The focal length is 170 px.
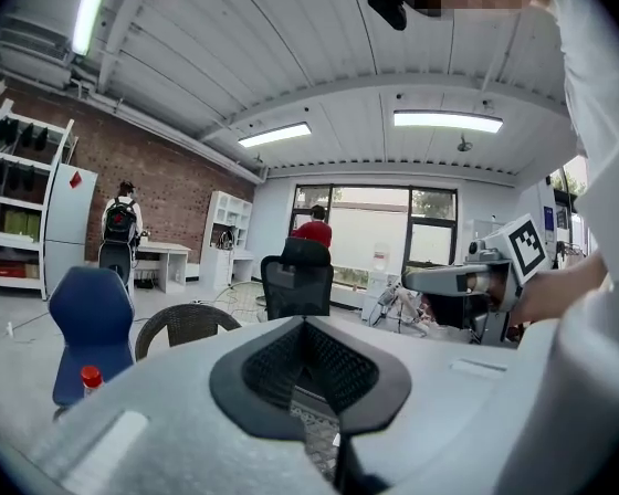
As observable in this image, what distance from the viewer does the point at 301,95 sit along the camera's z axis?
147.3 cm

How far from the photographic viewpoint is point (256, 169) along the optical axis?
4.033m

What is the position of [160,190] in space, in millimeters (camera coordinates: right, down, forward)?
(-2564, -939, 2154)

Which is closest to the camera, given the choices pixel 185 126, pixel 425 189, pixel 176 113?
pixel 176 113

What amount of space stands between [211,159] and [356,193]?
3191 millimetres

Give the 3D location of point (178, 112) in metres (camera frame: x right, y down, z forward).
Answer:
(-2.130, -2.172, 1.726)

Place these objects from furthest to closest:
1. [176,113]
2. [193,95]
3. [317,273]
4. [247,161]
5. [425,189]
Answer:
[247,161] > [425,189] > [176,113] > [193,95] > [317,273]

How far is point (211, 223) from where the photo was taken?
3.033 metres

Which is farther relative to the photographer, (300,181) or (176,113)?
(300,181)

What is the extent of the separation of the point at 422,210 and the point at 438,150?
1.190 meters

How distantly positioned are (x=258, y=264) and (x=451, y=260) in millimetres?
4231

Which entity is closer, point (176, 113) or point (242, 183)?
point (176, 113)

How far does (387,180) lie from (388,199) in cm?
39.4

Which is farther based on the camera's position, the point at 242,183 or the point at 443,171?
the point at 242,183

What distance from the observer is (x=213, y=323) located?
831 mm

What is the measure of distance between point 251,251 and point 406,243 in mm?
3565

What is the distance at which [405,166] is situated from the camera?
272.5cm

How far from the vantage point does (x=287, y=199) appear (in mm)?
3870

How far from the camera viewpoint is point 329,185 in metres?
3.697

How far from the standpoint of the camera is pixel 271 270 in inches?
37.79

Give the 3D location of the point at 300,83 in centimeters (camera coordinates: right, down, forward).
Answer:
(-8.8, -186.7, 138.0)

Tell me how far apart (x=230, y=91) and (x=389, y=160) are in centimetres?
294.0

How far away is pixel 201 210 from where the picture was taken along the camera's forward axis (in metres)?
2.985
